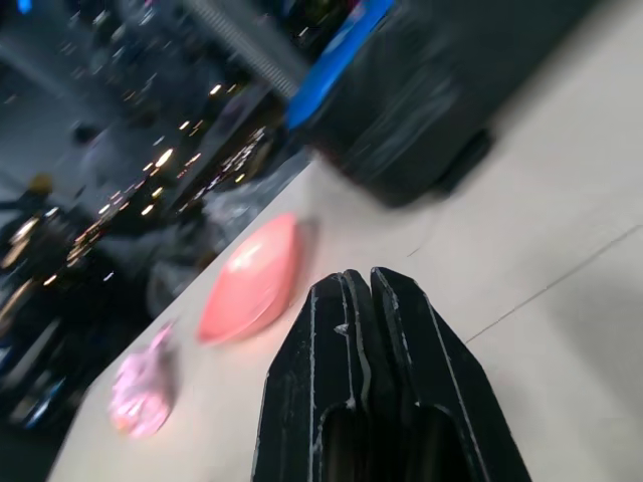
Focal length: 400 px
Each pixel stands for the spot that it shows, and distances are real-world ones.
What's the distance between the spot at pixel 597,210 and the spot at pixel 287,277?
=> about 9.5 inches
What's the distance between the spot at pixel 510,272 and the spot at pixel 433,113?
=> about 4.4 inches
What's the distance between the spot at pixel 590,263 and the spot at pixel 402,173?
=> about 5.1 inches
Checking: how far is the spot at pixel 287,277 from my camera right now?
=> about 14.4 inches
